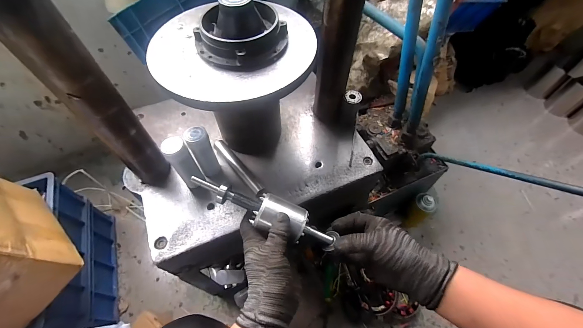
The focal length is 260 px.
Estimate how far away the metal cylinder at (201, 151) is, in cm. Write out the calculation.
Opposite edges: (190, 127), (217, 174)
Real span ≈ 10.0 cm
Span in pixels = √((217 − 190)² + (174 − 127)²) = 54 px
Depth = focal length × real span / span in pixels = 260 × 10.0 / 54 = 48.1 cm
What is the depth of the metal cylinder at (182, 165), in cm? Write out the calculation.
Opposite edges: (167, 138), (197, 187)
Real span ≈ 10.3 cm
Span in pixels = √((197 − 167)² + (187 − 138)²) = 57 px
Depth = focal length × real span / span in pixels = 260 × 10.3 / 57 = 47.0 cm
